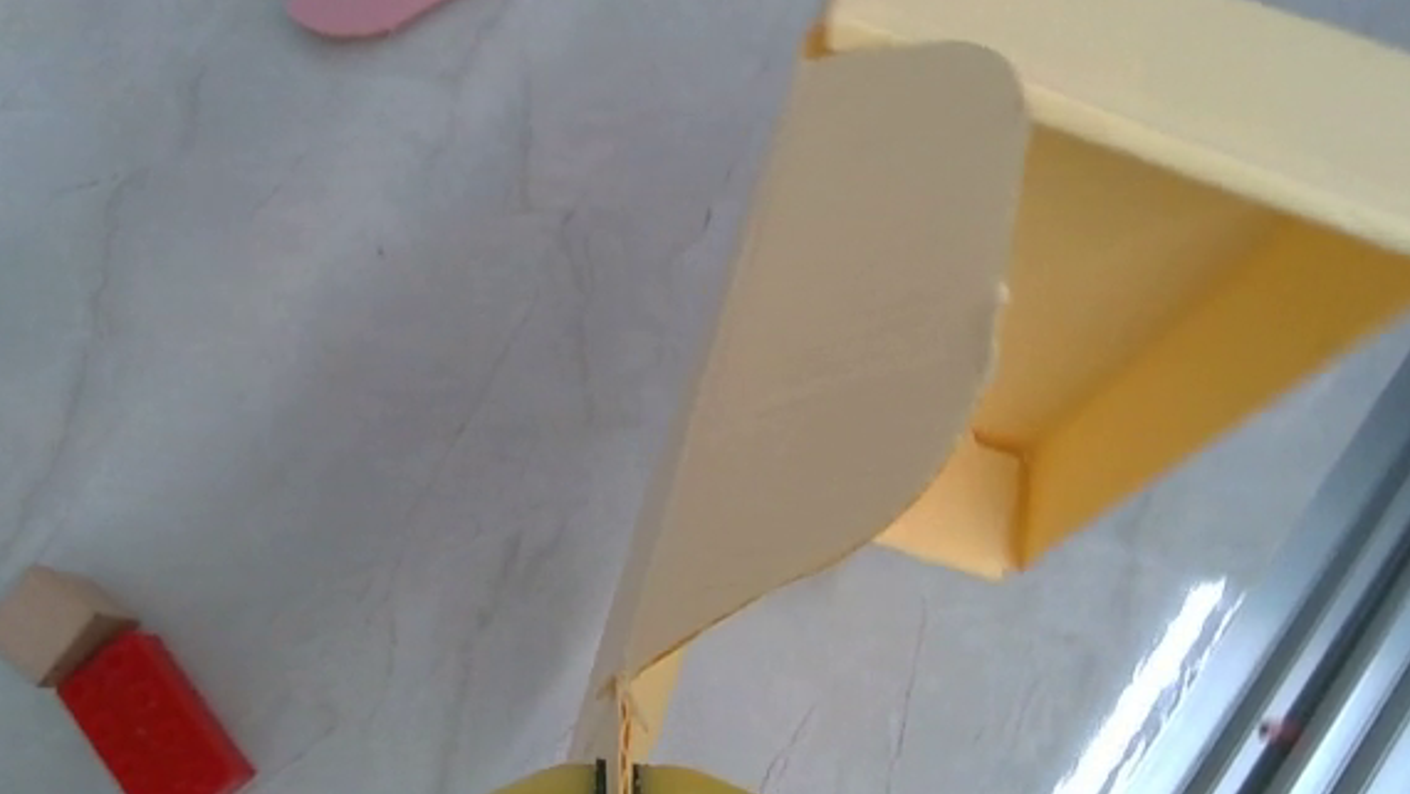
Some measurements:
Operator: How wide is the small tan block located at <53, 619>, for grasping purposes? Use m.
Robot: About 0.035 m.
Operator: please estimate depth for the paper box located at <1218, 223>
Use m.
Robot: 0.193 m from the camera.
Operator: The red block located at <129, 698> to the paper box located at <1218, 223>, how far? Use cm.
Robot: ~33.5 cm
